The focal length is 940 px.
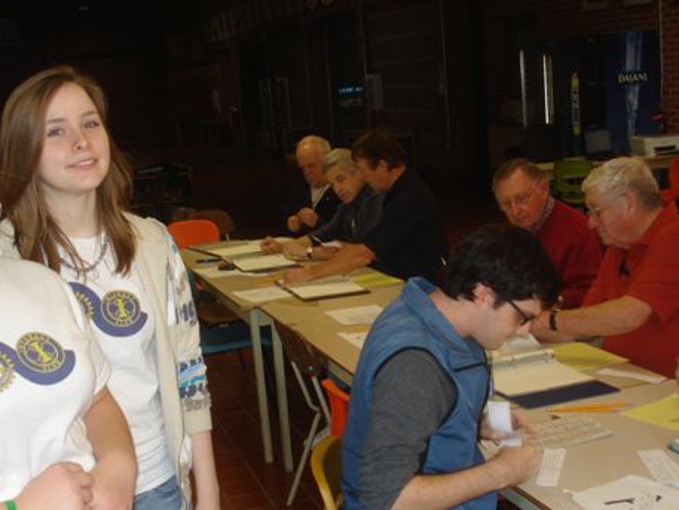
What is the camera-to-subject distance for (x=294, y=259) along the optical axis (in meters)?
5.57

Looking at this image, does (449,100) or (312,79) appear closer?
(449,100)

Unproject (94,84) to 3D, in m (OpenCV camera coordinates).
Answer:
(-0.51, -0.35, 1.94)

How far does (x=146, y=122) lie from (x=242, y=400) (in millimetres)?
23225

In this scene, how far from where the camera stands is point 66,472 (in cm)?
133

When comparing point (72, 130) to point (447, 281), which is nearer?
point (72, 130)

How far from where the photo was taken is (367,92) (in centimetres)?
1626

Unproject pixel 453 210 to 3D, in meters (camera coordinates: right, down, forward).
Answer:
(1.42, -0.55, 11.71)

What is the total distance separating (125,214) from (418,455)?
32.2 inches

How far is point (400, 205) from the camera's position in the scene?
4980mm

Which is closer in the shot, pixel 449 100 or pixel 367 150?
pixel 367 150

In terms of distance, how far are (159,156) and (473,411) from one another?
2162 cm

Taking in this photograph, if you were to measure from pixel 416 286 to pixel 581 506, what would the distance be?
621 mm

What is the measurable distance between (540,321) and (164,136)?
25776 mm

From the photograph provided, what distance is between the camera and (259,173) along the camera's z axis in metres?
18.3

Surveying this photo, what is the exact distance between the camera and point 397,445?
6.58 feet

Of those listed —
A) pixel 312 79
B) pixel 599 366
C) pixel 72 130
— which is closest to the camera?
pixel 72 130

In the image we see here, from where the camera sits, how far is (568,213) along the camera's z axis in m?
4.16

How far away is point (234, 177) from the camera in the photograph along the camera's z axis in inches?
703

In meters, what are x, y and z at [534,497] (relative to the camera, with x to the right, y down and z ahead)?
(0.44, 0.55, 2.09)

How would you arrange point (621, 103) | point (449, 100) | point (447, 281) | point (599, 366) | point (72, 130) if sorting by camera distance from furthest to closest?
point (449, 100) > point (621, 103) > point (599, 366) > point (447, 281) > point (72, 130)

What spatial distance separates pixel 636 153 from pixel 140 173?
6.52 meters

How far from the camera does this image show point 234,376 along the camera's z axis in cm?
604
